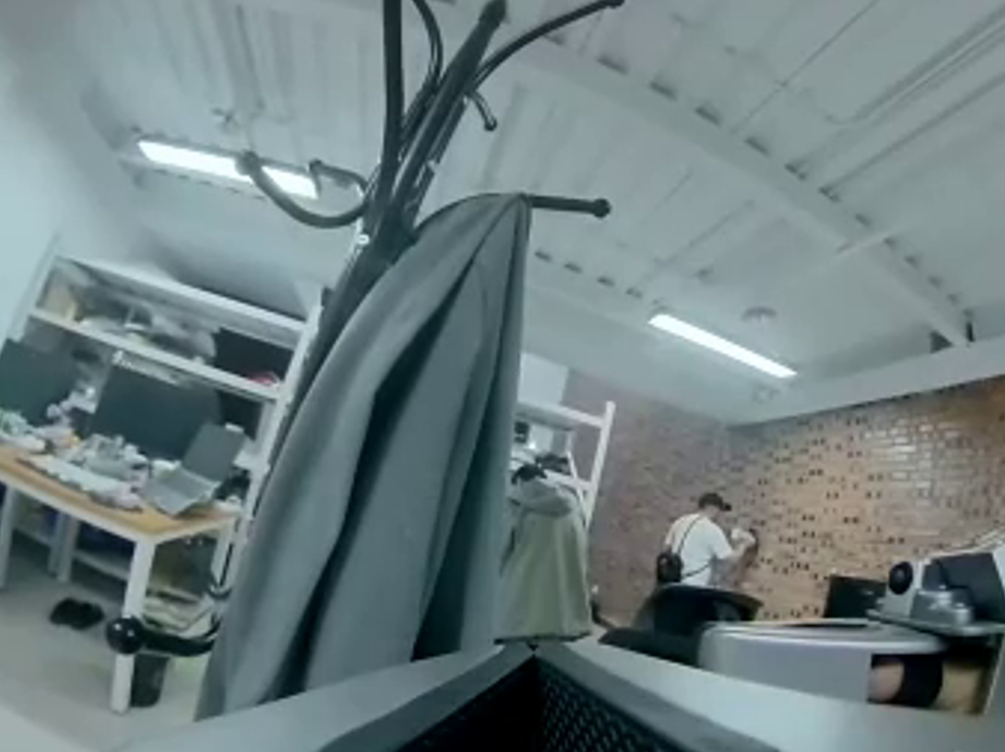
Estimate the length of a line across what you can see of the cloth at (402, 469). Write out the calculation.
Physical size ≈ 11.7 cm
Opposite edges: (288, 433), (503, 501)
Apparent size = √((503 − 288)² + (501 − 433)²) = 225 px
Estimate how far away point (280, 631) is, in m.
0.184
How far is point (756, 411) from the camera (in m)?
3.746
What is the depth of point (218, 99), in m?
1.969
